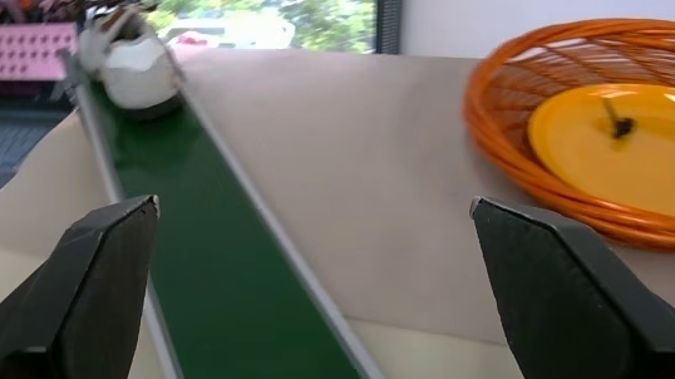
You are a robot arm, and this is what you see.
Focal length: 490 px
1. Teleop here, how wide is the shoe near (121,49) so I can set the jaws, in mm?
64 mm
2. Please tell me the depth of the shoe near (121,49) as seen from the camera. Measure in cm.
41.7 cm
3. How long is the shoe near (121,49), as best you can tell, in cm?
10.6 cm
